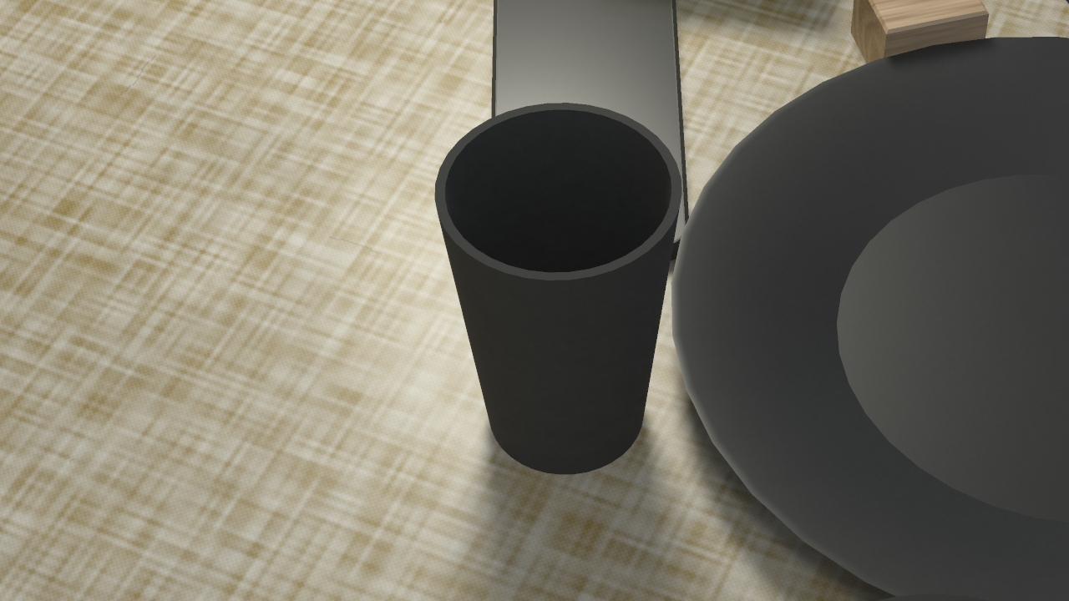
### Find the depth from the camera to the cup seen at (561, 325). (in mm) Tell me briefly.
Estimated at 645 millimeters.

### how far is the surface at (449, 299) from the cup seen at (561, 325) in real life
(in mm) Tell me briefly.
Roughly 124 millimeters.

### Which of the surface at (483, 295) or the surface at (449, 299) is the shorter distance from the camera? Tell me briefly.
the surface at (483, 295)

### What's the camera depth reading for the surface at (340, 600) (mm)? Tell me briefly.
I'd estimate 684 millimeters.

